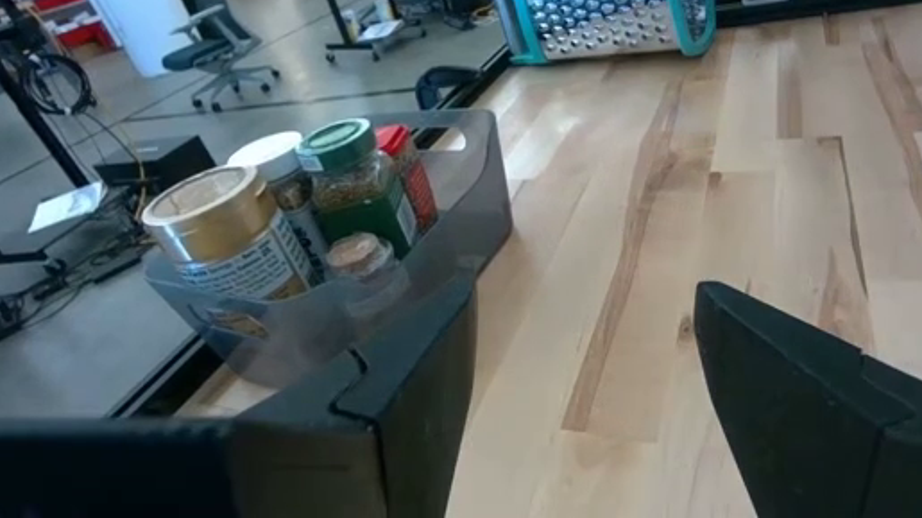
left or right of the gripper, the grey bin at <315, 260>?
left

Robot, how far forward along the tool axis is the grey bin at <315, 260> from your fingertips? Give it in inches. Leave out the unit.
8.3

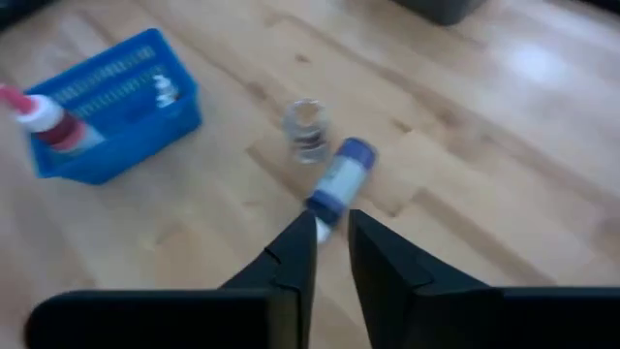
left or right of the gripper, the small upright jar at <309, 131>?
left

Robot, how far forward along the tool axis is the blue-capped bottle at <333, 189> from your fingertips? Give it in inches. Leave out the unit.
5.6

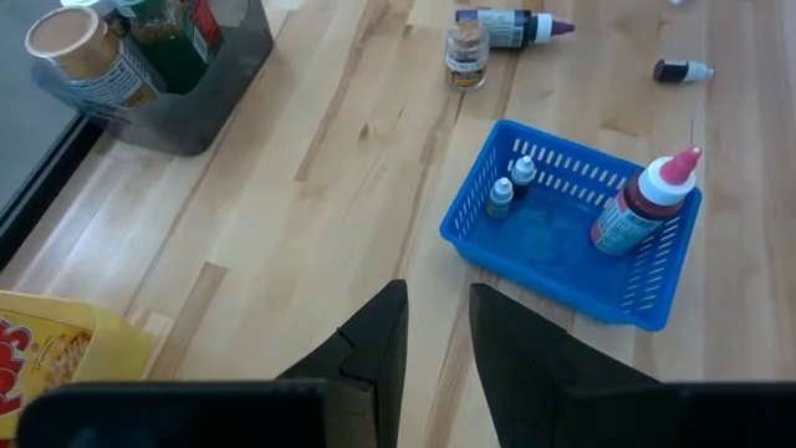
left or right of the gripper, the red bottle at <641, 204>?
right

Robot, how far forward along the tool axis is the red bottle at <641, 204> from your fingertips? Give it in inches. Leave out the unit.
5.8

